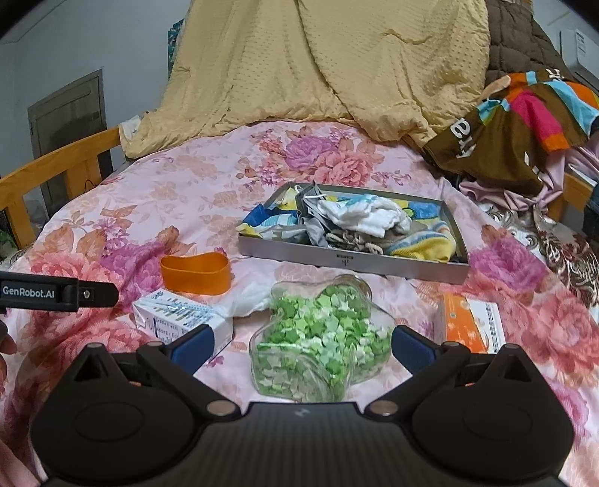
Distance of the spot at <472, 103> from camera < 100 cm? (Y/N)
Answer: Y
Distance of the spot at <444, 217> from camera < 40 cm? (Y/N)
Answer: N
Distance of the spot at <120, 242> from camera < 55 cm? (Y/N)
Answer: Y
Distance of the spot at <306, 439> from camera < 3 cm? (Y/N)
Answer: N
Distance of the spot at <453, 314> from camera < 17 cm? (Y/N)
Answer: N
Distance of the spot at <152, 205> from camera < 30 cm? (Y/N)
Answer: N
